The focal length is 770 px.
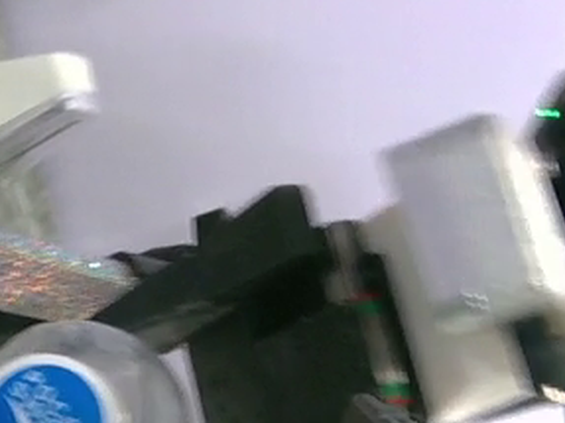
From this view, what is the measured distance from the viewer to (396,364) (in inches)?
8.05

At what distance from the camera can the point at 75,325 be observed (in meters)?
0.197

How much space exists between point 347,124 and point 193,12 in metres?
0.170

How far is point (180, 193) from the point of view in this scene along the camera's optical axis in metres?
0.739

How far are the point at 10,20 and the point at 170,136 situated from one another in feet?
0.672

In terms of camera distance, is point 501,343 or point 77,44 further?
point 77,44

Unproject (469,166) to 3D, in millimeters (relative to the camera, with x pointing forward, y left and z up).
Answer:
(160, -36, 8)

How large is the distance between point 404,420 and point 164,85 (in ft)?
2.077

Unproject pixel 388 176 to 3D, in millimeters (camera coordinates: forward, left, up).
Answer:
(165, -21, 7)

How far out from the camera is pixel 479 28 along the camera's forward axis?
646 millimetres

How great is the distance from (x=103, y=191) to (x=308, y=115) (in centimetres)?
21.9

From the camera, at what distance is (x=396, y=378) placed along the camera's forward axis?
0.203 m

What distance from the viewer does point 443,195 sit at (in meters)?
0.161

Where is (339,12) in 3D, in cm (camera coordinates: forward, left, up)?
(67.4, -4.3, 16.1)

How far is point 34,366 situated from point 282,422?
0.330 ft

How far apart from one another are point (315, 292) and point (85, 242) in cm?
59.8

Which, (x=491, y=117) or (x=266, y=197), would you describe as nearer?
(x=491, y=117)

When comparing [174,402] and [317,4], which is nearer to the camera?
[174,402]

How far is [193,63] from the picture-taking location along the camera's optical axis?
2.351ft

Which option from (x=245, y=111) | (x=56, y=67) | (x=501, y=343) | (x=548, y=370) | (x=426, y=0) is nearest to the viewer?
(x=548, y=370)

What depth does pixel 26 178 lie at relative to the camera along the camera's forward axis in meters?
0.719

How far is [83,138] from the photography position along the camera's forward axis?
760 millimetres

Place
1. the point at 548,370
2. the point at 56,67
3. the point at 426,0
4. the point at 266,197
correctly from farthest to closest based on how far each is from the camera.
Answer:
1. the point at 426,0
2. the point at 56,67
3. the point at 266,197
4. the point at 548,370
